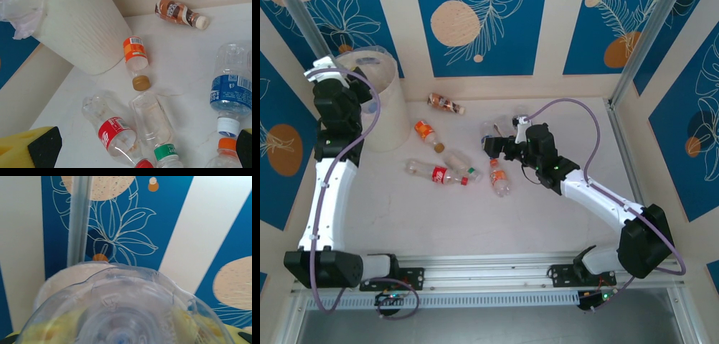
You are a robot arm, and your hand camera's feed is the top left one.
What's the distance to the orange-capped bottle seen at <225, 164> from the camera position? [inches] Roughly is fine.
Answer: 10 inches
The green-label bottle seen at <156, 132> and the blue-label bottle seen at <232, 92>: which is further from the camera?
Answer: the green-label bottle
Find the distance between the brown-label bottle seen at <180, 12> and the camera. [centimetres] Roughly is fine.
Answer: 48 centimetres
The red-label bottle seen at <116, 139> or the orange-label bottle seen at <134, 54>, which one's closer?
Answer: the red-label bottle
